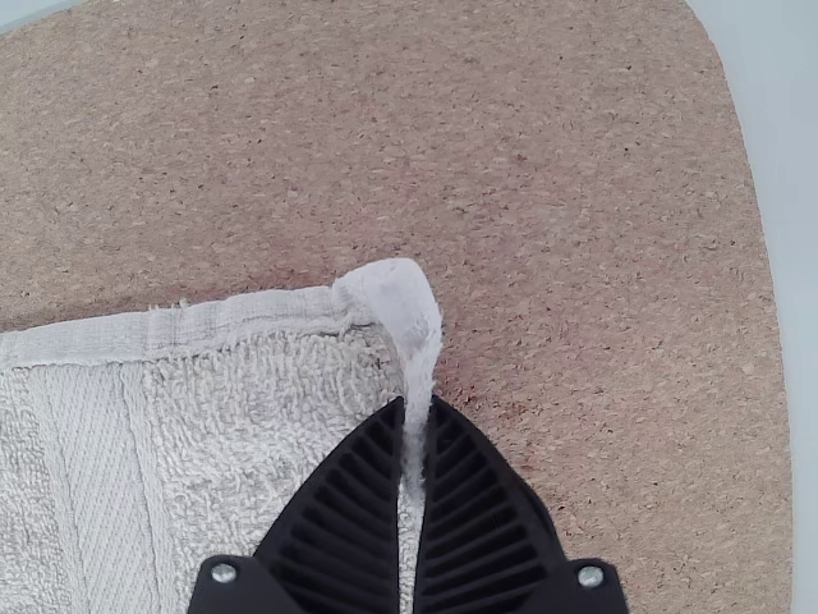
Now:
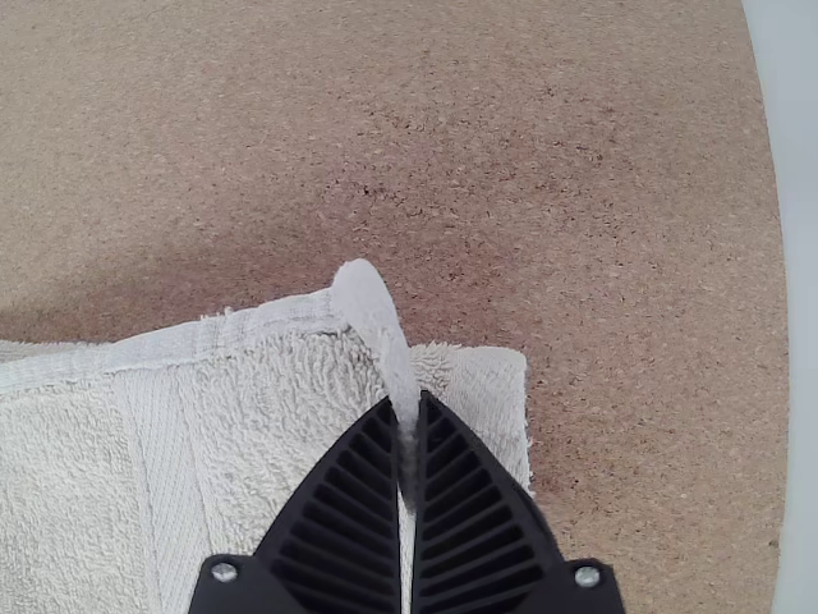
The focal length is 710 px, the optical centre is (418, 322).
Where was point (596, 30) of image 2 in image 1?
[479, 235]
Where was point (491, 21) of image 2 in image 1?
[288, 263]
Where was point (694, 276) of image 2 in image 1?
out of view
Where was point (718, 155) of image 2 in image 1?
[704, 431]
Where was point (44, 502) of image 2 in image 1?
out of view
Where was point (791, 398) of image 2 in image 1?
out of view
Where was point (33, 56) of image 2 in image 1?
out of view
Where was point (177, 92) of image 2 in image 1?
out of view
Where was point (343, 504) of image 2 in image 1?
on the gripper
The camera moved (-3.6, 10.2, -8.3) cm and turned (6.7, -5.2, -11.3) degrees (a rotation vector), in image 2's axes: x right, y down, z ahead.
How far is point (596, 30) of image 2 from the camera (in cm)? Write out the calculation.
Same point in image 1: (479, 235)
Lens distortion: too large to triangulate
Estimated depth ≈ 21.3 cm
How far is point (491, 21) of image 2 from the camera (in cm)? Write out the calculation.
Same point in image 1: (288, 263)
Lens distortion: too large to triangulate
Estimated depth ≈ 21.5 cm
